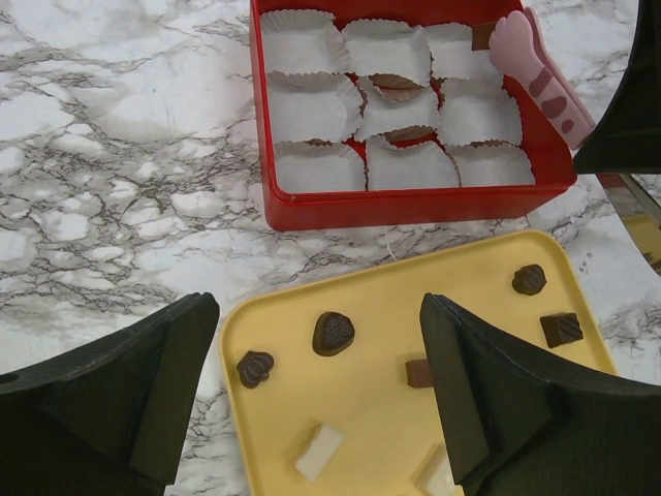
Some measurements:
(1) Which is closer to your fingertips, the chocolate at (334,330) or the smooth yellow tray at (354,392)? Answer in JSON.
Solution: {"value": "chocolate"}
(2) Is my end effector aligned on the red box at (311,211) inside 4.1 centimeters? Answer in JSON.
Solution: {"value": false}
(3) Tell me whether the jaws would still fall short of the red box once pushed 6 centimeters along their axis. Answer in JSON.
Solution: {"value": true}
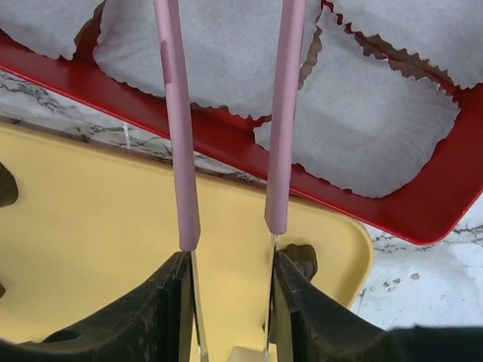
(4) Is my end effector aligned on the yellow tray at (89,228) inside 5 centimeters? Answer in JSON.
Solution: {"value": false}
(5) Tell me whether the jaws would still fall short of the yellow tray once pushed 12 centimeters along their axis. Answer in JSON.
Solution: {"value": false}
